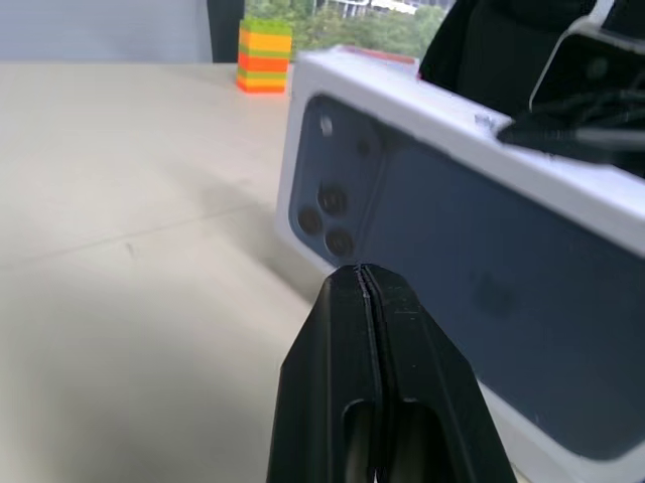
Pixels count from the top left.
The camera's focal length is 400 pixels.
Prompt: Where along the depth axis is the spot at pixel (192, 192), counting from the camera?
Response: 292 millimeters.

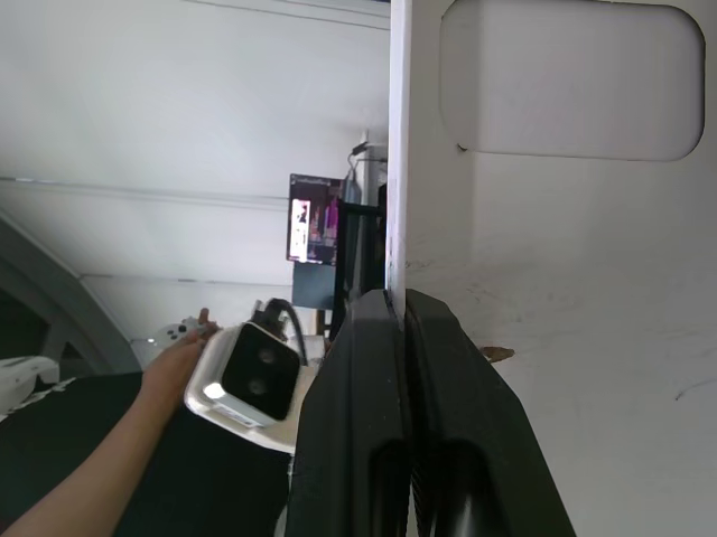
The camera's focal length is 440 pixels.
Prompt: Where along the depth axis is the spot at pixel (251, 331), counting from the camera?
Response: 221 millimeters.

